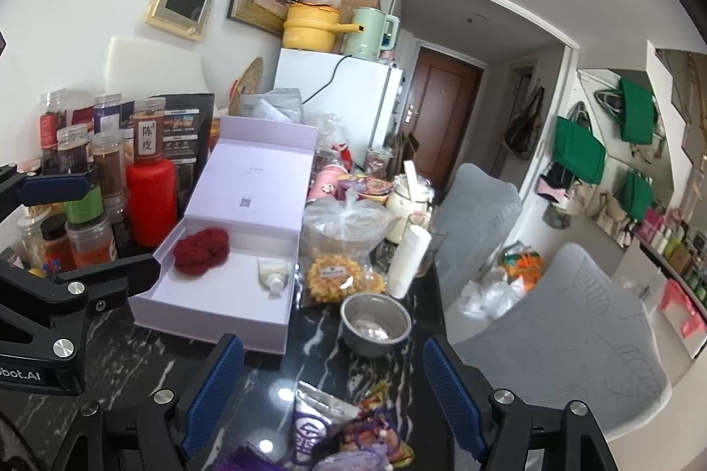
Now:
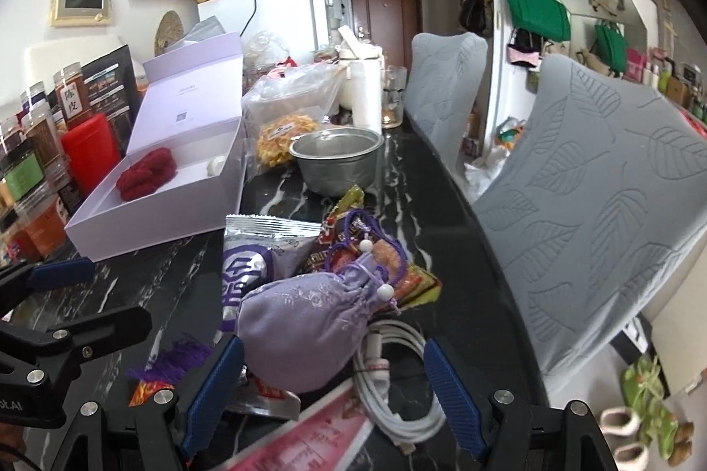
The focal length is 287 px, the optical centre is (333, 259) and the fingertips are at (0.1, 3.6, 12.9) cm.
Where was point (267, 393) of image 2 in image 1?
out of view
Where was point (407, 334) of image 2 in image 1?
out of view
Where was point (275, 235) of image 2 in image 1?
[331, 410]
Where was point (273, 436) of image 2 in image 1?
out of view
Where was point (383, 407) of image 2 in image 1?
out of view
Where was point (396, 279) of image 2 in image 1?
[391, 452]
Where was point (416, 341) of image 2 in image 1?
out of view
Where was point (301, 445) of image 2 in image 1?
out of view
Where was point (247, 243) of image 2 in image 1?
[315, 413]
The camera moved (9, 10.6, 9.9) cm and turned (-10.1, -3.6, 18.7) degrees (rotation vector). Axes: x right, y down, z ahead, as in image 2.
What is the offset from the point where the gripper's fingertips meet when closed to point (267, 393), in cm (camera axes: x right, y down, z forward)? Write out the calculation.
In image 1: out of view, so can't triangulate
Estimated depth ≈ 14.1 cm
Right of the camera ≈ -3.6 cm
Down from the camera ≈ 7.3 cm
Offset = (right, down, depth) − fingertips = (-3.6, 7.3, 14.1) − (0.1, 3.6, 12.9) = (-3.7, 3.7, 1.2) cm
If I closed now, would that point be between the fingertips? no
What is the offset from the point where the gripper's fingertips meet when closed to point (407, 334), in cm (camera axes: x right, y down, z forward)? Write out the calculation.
In image 1: out of view, so can't triangulate
Estimated depth ≈ 16.8 cm
Right of the camera ≈ 4.6 cm
Down from the camera ≈ 4.6 cm
Offset = (right, down, depth) − fingertips = (4.6, 4.6, 16.8) − (0.1, 3.6, 12.9) = (4.5, 1.0, 3.9) cm
If I closed now, would that point be between the fingertips? no
